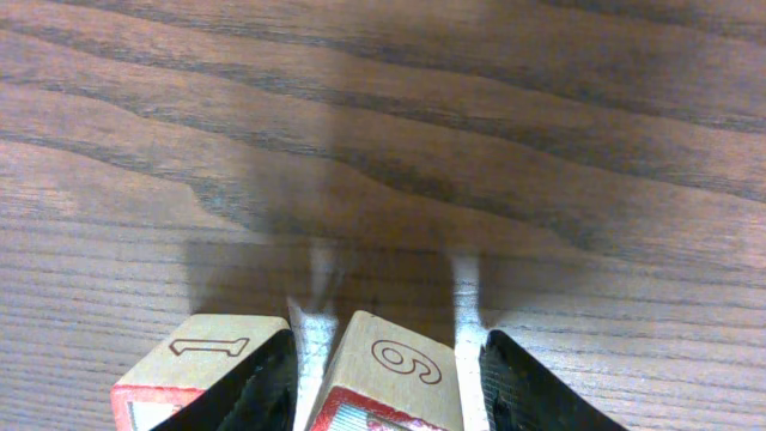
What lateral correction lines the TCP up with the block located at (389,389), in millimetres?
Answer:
right 2 millimetres
